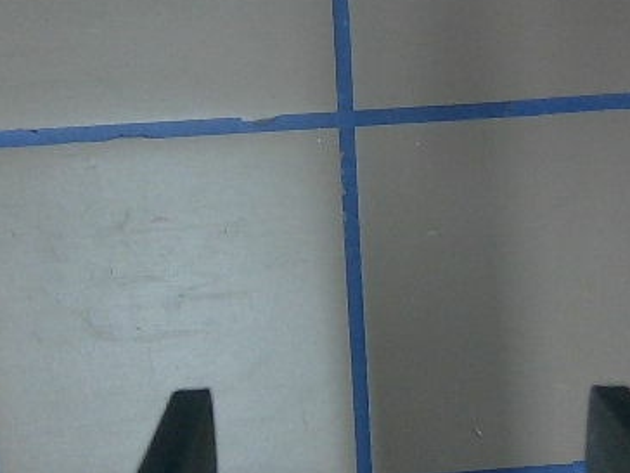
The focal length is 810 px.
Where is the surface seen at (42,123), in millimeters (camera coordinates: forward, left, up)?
(492, 164, 68)

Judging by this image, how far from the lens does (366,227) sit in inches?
19.77

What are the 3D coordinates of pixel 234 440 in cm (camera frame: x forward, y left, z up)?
(52.6, 5.2, -13.1)

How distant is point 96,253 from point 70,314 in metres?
0.042

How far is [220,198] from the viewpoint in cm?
50.0

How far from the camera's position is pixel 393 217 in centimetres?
50.1

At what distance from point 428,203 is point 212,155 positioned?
0.136 meters

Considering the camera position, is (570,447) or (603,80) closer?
(603,80)

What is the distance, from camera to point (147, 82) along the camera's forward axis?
48.8 cm

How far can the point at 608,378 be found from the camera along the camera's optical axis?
518 millimetres

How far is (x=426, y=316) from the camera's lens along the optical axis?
512 mm

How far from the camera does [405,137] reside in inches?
19.39

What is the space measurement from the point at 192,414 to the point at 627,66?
42.7 centimetres

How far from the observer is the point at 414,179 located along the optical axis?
0.497 m

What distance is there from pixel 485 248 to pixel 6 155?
0.980 feet

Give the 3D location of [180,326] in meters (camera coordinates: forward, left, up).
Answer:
(0.514, 0.084, -0.056)

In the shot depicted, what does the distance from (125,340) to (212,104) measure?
157 mm

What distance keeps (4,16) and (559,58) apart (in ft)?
1.089

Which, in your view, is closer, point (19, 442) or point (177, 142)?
point (177, 142)

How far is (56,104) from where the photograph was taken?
0.490 m
